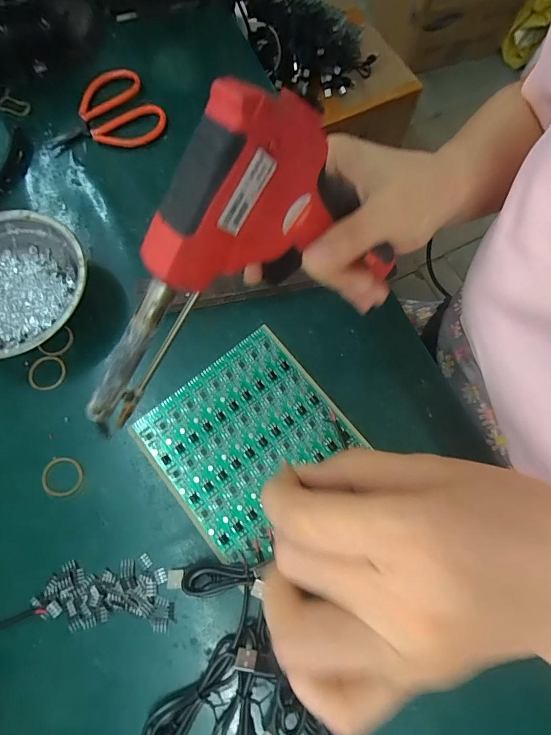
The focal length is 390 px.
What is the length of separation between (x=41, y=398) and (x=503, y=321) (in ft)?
1.143

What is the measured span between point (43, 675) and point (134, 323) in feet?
0.885

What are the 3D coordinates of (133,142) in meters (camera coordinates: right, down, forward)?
(-0.140, -0.222, 0.386)

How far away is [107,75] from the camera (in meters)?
0.401

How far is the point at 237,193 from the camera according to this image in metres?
0.155

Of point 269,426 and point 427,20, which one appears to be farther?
point 427,20

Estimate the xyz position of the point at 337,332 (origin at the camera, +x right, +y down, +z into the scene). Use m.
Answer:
(0.054, -0.030, 0.335)

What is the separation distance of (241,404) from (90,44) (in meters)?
0.417

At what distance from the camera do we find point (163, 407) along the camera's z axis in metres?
0.317

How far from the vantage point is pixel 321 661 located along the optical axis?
0.121 metres

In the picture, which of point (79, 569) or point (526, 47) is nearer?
point (79, 569)

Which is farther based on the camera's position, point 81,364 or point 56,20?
point 56,20

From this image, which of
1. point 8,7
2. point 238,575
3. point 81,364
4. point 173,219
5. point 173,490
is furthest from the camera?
point 8,7

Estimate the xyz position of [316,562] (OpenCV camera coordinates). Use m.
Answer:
(0.014, 0.065, 0.128)

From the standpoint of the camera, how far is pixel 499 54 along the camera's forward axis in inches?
53.29

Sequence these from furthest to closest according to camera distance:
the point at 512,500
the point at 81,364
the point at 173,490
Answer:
the point at 81,364
the point at 173,490
the point at 512,500

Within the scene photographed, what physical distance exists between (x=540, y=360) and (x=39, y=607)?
364 mm

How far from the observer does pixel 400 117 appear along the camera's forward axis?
0.859 metres

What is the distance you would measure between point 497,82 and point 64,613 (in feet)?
6.346

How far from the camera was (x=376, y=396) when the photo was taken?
31.8 centimetres

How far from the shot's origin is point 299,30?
762mm

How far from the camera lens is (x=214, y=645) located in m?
0.270

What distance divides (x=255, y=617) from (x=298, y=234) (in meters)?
0.261
